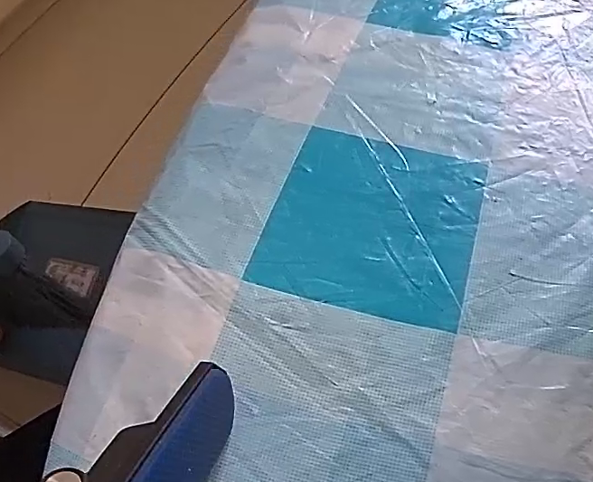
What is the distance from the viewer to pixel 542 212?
14.2 centimetres

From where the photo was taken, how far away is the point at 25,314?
47.4 centimetres

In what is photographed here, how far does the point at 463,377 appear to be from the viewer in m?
0.120

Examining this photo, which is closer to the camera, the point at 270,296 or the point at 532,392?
the point at 532,392

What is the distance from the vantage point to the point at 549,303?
0.127 meters

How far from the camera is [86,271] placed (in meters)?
0.666

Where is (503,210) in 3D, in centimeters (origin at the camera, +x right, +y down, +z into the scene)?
(5.6, -0.8, 14.4)

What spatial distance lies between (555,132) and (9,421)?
648 millimetres

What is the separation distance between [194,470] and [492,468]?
0.204 ft

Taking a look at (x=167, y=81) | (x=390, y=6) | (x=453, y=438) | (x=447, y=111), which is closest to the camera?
(x=453, y=438)

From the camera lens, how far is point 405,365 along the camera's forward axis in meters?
0.124

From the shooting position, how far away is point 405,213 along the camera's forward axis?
14.7 centimetres

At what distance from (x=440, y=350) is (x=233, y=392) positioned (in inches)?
1.92

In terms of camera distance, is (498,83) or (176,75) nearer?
(498,83)

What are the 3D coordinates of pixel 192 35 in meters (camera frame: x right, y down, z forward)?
(-0.198, -0.352, 0.930)

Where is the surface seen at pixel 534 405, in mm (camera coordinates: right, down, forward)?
(52, 38, 114)

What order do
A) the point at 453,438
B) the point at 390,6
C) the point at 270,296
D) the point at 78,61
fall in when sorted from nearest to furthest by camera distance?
the point at 453,438 < the point at 270,296 < the point at 390,6 < the point at 78,61

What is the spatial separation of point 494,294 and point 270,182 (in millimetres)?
69

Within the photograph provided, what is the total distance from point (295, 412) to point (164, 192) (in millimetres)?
75

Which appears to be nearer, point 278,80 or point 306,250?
point 306,250

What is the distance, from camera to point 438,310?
13.0cm

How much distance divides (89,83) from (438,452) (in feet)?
3.057

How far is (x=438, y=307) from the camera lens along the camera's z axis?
0.131 meters
